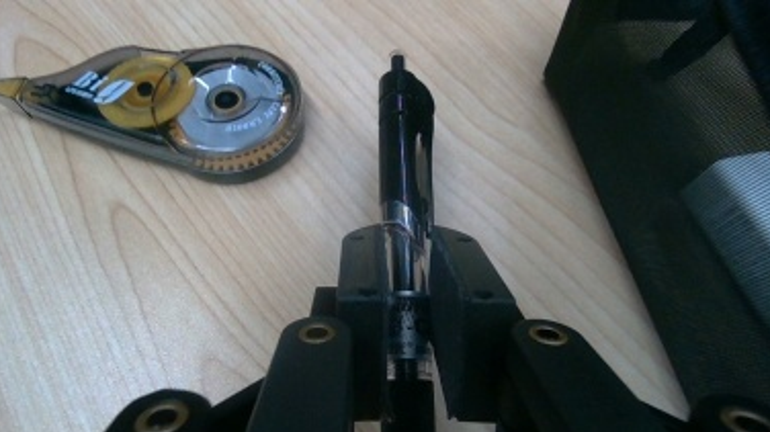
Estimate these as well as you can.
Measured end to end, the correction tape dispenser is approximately 9 cm.
